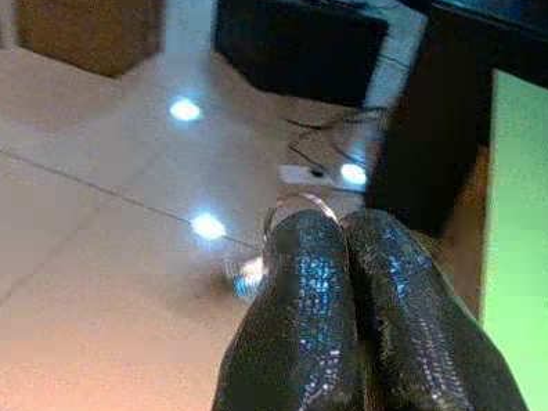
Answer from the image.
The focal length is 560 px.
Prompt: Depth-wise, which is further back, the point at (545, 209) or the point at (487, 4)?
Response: The point at (487, 4).

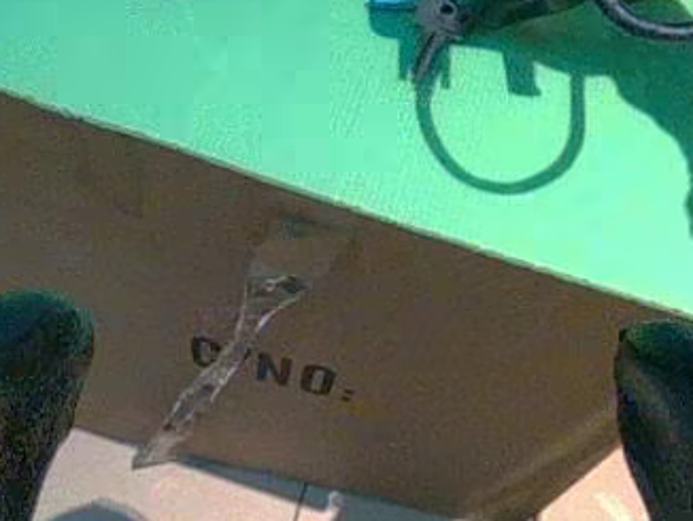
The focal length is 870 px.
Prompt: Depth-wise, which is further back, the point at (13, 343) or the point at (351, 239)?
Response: The point at (351, 239).

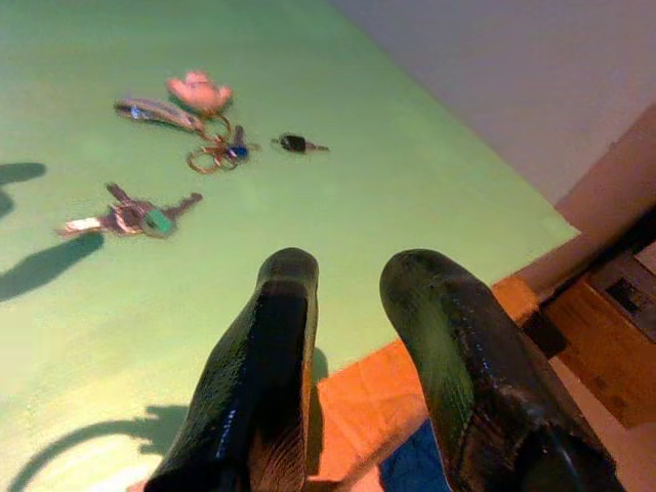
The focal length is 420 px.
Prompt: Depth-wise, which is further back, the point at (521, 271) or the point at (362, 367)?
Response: The point at (521, 271).

